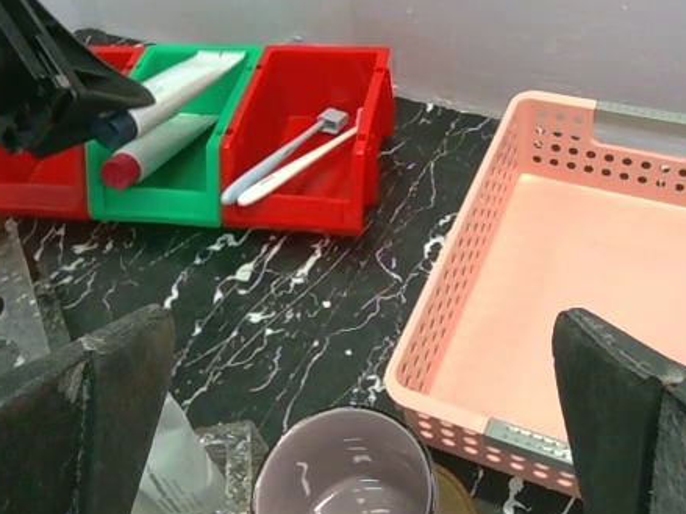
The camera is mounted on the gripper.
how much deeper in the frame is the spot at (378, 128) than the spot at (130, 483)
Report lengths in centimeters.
45.2 centimeters farther.
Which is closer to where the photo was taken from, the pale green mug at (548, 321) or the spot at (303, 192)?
There isn't a pale green mug in this view.
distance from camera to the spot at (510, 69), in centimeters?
Depth: 61.9 centimeters.
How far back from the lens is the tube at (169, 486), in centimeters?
Around 32.6 centimeters.
